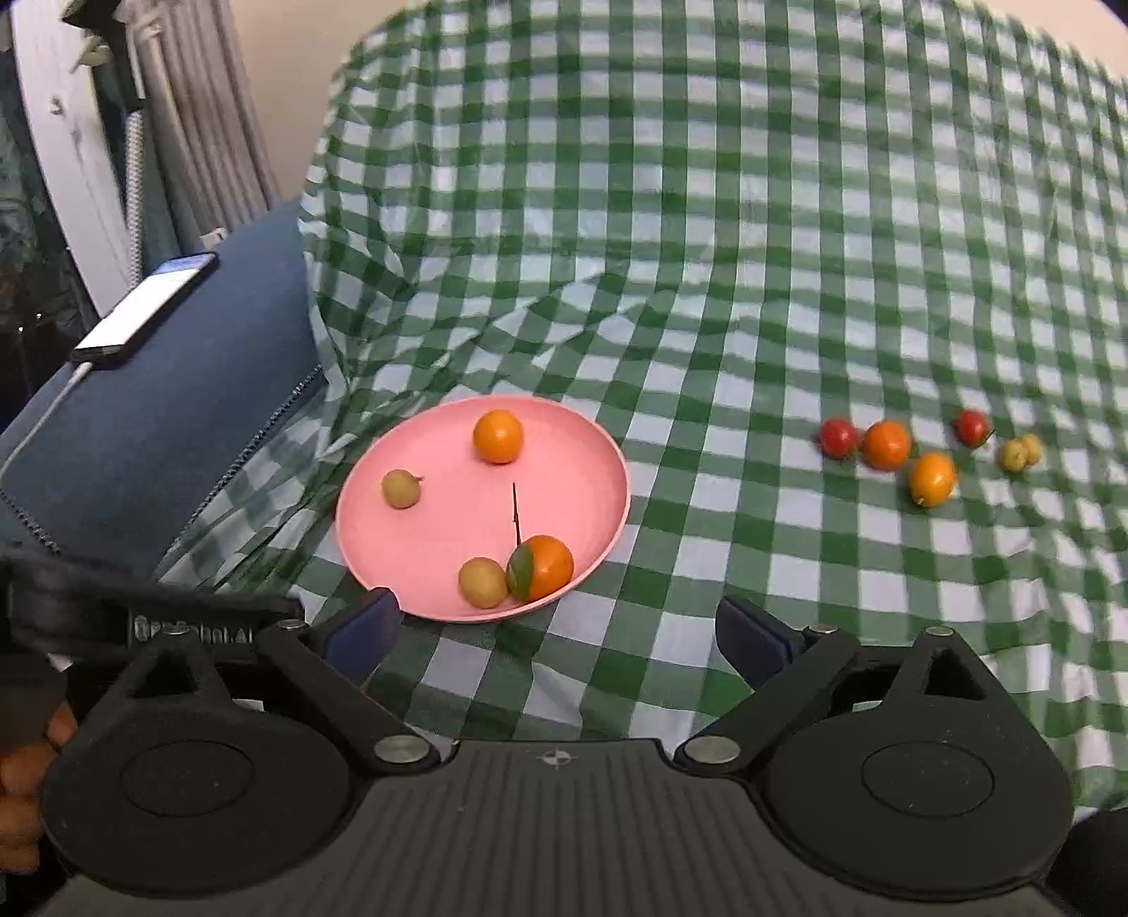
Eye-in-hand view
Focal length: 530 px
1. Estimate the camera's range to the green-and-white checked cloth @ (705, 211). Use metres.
0.537 m
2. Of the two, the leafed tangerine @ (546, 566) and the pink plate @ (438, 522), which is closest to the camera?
the leafed tangerine
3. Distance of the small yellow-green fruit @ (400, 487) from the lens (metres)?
0.360 m
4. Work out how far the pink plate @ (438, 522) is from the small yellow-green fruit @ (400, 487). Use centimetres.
3.7 cm
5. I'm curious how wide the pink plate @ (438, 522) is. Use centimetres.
19.9 cm
